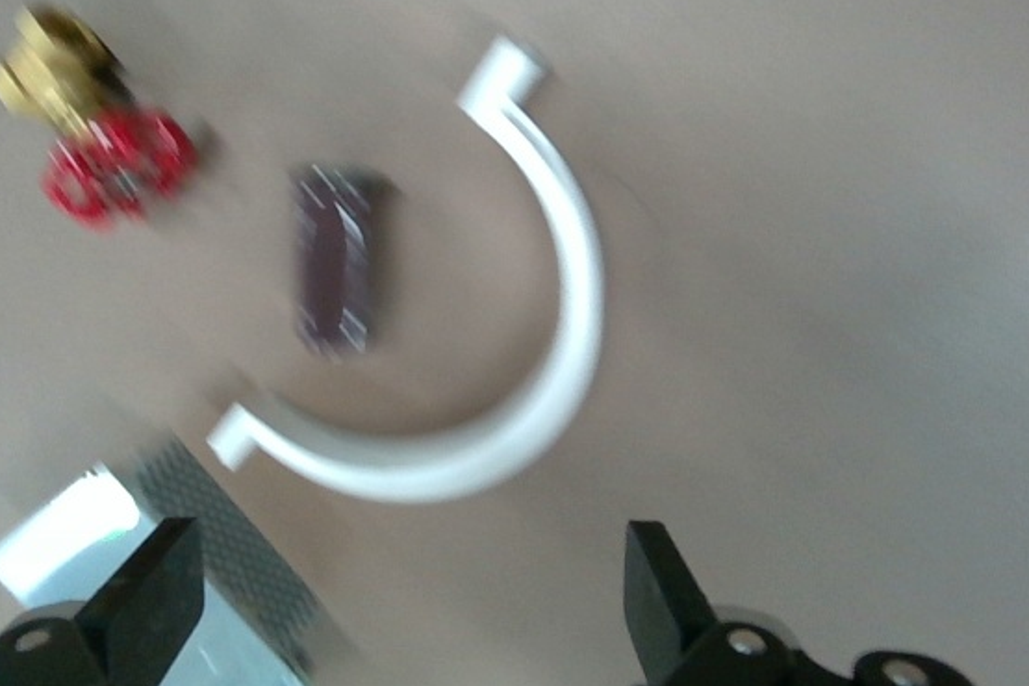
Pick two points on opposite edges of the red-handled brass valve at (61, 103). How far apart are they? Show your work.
Real span ≈ 7.0 cm
Edges: (12, 49), (146, 197)
Span in the image = √((146 − 12)² + (197 − 49)²) = 200 px
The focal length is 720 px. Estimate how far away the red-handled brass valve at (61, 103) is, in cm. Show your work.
Distance from the camera = focal length × real span / span in the image = 720 × 7.0 / 200 = 25.2 cm
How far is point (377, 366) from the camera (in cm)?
29.0
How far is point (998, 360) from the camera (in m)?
0.238
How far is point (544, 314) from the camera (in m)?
0.267
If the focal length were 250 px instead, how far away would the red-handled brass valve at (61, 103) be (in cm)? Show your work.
Distance from the camera = focal length × real span / span in the image = 250 × 7.0 / 200 = 8.8 cm
